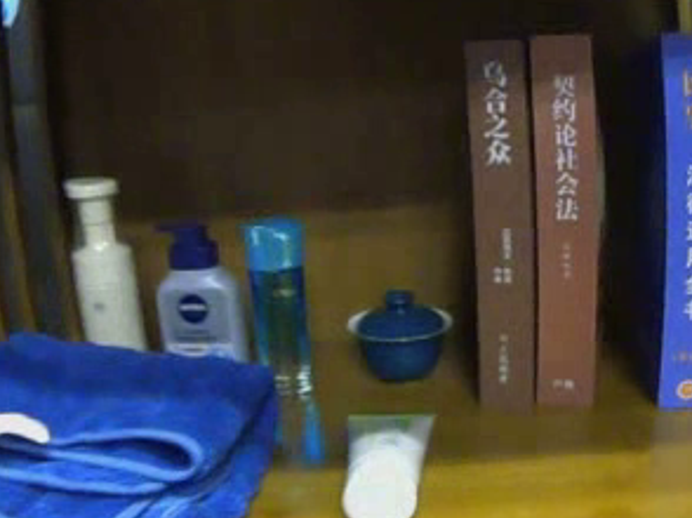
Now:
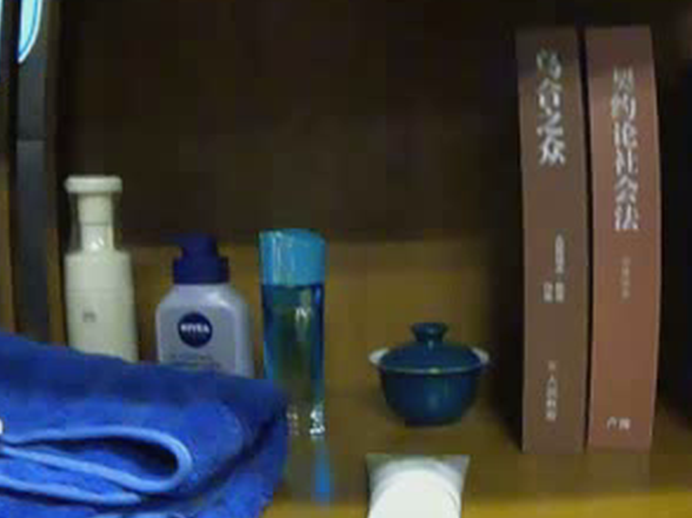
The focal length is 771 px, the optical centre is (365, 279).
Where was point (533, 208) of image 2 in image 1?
[482, 203]
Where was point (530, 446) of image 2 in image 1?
[487, 403]
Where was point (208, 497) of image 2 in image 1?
[218, 478]
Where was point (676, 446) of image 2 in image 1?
[615, 401]
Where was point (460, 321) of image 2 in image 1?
[427, 282]
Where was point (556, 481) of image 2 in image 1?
[507, 441]
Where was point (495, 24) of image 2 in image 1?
[452, 6]
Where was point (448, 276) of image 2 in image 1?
[416, 238]
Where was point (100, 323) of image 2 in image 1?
[109, 313]
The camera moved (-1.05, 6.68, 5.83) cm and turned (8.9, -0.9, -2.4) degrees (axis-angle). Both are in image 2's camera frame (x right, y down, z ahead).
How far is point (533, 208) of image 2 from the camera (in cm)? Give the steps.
In image 1: (482, 203)
Lens distortion: too large to triangulate
Depth by eye ≈ 40.6 cm
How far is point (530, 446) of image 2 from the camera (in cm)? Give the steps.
In image 1: (487, 403)
Lens distortion: too large to triangulate
Depth by eye ≈ 41.7 cm
